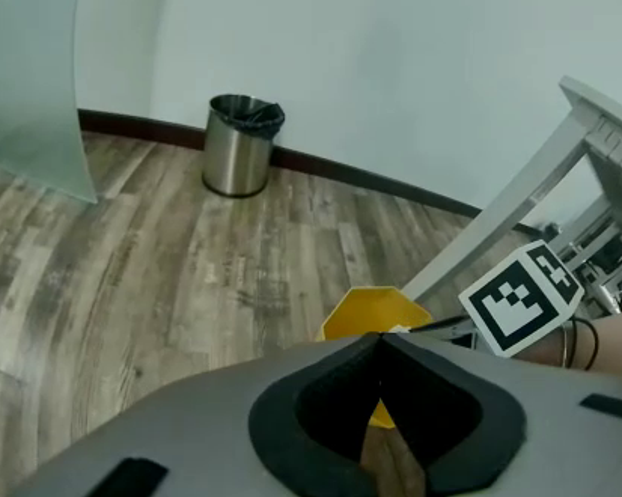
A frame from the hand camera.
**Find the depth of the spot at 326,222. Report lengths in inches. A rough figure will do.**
36 in

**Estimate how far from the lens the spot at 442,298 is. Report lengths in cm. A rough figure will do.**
84 cm

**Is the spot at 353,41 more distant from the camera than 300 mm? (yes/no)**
yes

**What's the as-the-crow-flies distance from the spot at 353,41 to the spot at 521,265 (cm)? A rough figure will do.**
92 cm

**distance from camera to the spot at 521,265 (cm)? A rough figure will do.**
13 cm

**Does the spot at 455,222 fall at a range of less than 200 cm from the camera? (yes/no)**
yes

